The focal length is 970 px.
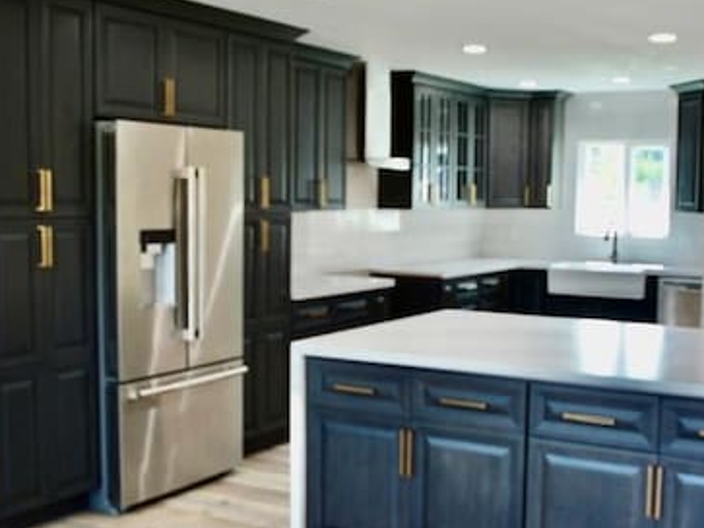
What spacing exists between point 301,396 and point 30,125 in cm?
161

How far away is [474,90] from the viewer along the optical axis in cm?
811

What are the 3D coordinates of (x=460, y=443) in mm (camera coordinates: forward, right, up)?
(3364, 379, -625)

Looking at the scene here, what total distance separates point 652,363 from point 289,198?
285 cm

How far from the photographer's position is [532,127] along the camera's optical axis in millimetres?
8515

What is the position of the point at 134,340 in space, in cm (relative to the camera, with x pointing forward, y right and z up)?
(437, -97, -34)

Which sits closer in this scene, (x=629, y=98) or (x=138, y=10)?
(x=138, y=10)

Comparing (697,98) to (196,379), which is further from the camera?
(697,98)

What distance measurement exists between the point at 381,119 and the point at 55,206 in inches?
123

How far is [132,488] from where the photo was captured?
442 cm

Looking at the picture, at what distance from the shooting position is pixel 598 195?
8.72 m

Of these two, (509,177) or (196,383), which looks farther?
(509,177)

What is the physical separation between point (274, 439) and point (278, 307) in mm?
767

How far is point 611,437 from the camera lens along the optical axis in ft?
10.2

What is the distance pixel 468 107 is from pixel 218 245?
3828 mm

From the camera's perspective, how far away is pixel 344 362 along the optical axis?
11.7ft

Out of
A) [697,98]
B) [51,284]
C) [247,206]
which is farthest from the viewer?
[697,98]

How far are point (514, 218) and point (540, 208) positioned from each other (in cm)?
44

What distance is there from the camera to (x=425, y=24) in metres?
5.18

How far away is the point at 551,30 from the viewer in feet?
17.4

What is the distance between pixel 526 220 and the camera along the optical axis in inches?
355

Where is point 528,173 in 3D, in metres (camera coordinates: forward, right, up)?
(8.53, 1.55, 0.79)

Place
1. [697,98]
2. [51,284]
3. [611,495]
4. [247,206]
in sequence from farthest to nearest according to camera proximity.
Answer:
[697,98] > [247,206] > [51,284] > [611,495]
